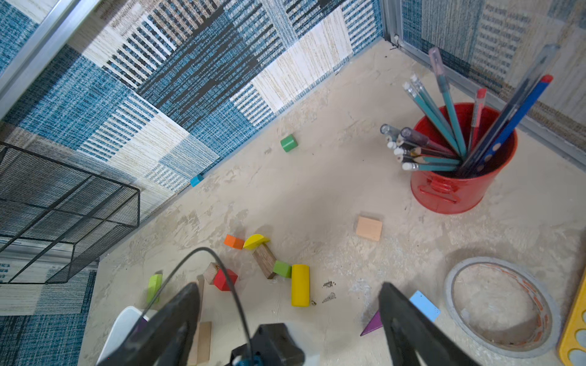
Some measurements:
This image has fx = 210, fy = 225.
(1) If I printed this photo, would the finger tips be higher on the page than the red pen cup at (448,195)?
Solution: No.
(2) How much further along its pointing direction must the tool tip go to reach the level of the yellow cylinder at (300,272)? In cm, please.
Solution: That'd be 18.2 centimeters.
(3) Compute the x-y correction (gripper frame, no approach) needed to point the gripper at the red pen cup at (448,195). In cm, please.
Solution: Shift 18.6 centimeters right and 3.4 centimeters down.
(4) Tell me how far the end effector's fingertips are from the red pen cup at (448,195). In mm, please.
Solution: approx 241 millimeters
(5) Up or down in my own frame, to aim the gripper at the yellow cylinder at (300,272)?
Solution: The gripper should go down.
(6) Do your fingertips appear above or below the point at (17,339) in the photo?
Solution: In the photo, the fingertips are above the point at (17,339).
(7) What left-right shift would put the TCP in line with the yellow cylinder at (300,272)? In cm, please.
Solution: Maybe 1.5 centimeters right.
